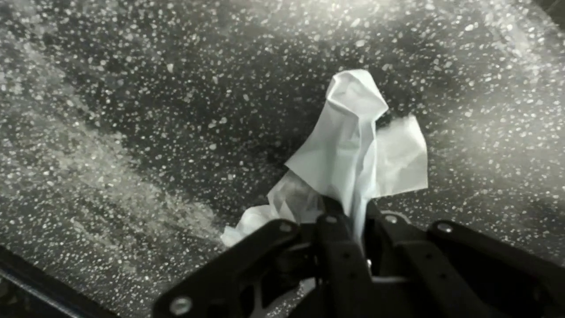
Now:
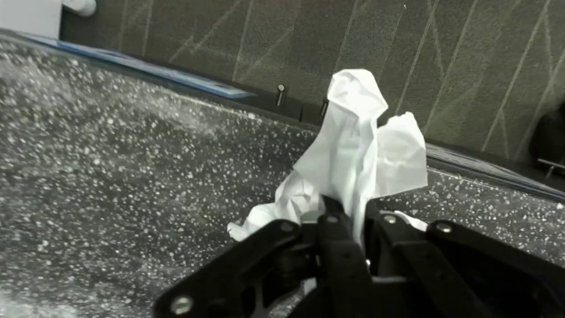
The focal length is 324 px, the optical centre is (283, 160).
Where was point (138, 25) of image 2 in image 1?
out of view
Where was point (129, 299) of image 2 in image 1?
hidden
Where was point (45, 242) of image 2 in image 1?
[223, 120]
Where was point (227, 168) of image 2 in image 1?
[519, 123]
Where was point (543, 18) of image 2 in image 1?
out of view
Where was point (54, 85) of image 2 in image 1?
out of view
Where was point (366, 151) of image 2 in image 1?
moved
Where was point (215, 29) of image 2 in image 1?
out of view
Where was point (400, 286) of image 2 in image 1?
on the gripper
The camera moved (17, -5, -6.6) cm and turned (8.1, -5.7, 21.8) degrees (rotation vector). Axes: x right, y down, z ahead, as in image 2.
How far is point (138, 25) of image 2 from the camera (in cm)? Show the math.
In image 1: out of view, so can't triangulate
Estimated depth ≈ 105.2 cm
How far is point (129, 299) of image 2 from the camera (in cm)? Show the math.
In image 1: hidden, so can't triangulate
Estimated depth ≈ 26.1 cm
